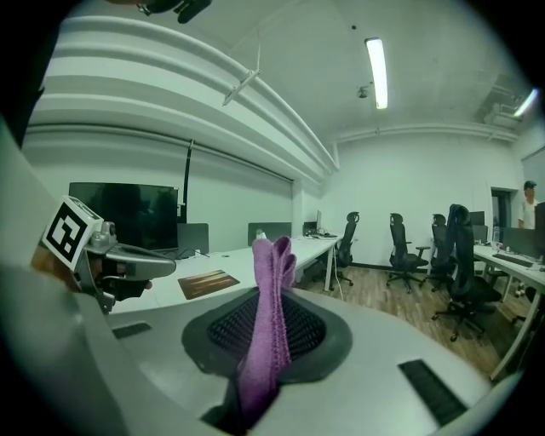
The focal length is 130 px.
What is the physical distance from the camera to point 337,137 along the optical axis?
2376 mm

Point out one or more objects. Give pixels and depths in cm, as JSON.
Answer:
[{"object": "folded cloth", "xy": [270, 289], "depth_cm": 9.8}]

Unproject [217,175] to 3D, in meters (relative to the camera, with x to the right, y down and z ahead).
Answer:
(-0.581, -0.490, 1.248)

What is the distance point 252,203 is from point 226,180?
1.436 feet

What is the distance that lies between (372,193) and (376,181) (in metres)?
0.269

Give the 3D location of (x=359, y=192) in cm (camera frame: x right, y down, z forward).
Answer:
(185.1, -63.3, 241.6)

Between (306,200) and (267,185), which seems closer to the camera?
(267,185)

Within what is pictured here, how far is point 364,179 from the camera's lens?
2336 millimetres

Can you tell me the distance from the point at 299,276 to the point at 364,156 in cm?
283.5

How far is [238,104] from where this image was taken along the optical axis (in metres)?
1.021

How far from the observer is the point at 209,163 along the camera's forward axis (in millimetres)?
1163

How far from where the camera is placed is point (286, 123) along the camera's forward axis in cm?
164.8

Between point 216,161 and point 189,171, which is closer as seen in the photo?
point 189,171

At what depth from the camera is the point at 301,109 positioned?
1874 mm

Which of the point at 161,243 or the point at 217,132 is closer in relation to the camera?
the point at 161,243

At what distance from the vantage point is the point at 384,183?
2.084 m

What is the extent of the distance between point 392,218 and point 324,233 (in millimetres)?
1166

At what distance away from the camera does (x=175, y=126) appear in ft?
2.439
